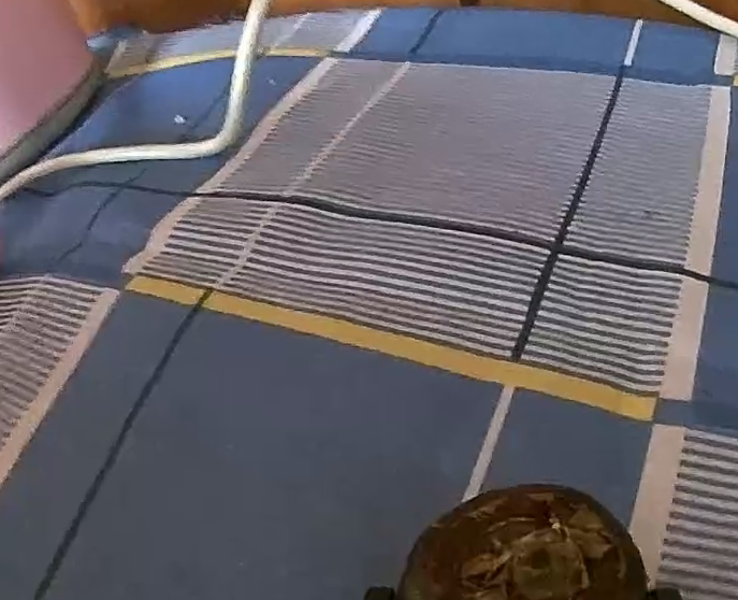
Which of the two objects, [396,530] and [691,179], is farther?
[691,179]

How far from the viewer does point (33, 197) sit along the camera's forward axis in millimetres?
280

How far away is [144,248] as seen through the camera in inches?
8.82

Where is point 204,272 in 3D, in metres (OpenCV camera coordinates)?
(-0.053, -0.010, 0.207)

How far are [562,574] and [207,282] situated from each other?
144 mm

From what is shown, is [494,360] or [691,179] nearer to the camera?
[494,360]

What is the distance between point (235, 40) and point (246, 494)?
0.275 m

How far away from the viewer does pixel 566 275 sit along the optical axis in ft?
0.582

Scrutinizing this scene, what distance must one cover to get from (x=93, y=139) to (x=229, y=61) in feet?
0.255

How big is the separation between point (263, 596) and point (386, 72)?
0.222 metres

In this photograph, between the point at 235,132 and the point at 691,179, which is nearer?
the point at 691,179

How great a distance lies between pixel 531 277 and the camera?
179 millimetres

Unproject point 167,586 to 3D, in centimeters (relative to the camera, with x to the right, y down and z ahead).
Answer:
(-5.0, 6.3, 13.8)

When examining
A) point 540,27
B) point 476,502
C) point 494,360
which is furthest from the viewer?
point 540,27

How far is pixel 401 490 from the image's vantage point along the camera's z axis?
14.3cm

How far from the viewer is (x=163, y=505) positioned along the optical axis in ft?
0.502

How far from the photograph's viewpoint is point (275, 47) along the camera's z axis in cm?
32.2

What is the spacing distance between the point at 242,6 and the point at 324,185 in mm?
237

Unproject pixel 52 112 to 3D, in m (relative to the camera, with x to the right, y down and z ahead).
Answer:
(-0.172, -0.105, 0.317)

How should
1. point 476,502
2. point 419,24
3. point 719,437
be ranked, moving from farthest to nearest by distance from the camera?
point 419,24
point 719,437
point 476,502

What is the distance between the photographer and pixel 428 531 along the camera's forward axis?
108 millimetres

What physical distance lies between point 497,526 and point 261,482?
0.067 meters

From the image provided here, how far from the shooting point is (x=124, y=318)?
0.201 m
